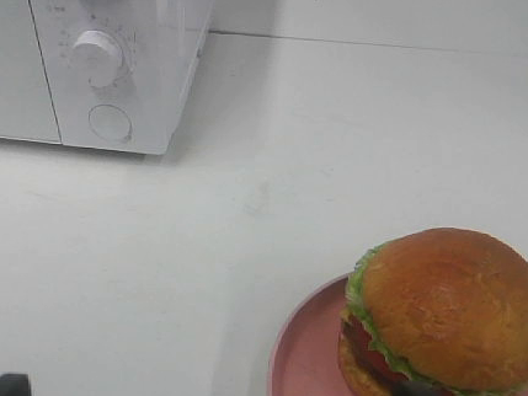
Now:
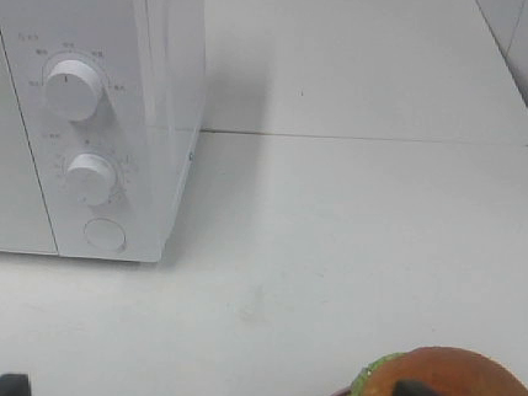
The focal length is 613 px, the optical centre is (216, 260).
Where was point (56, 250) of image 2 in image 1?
[59, 138]
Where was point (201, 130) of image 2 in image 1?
[210, 30]
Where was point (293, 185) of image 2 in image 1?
[303, 87]
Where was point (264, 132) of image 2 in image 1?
[275, 35]
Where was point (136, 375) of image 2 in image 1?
[139, 261]
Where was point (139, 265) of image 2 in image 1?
[144, 157]
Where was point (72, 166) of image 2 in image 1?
[77, 42]
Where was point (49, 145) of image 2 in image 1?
[54, 19]
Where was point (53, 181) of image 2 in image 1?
[58, 61]
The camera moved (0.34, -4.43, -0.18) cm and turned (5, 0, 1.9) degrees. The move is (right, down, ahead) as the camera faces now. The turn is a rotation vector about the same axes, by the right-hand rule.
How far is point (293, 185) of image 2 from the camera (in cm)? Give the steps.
In image 1: (303, 87)
Lens distortion: small
With the camera's turn undone = (303, 87) rotated by (-5, 0, -1.9) degrees = (296, 141)
Shift in y = 141 - 185 = -44 px
Pixels from centre = 141 - 260 = -119 px
Depth = (focal length × move down - pixels from centre × move ahead) / shift = (613 × (-4.43) - (-119) × (-0.18)) / (-44) = (-2715.59 - 21.42) / (-44) = -2737.01 / (-44) = 62.2 cm
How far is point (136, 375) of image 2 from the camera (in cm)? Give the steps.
In image 1: (139, 261)
Lens distortion: small
With the camera's turn undone = (139, 261) rotated by (-5, 0, -1.9) degrees = (140, 317)
Shift in y = 317 - 375 = -58 px
Pixels from centre = 317 - 260 = 57 px
Depth = (focal length × move down - pixels from centre × move ahead) / shift = (613 × (-4.43) - 57 × (-0.18)) / (-58) = (-2715.59 - (-10.26)) / (-58) = -2705.33 / (-58) = 46.6 cm
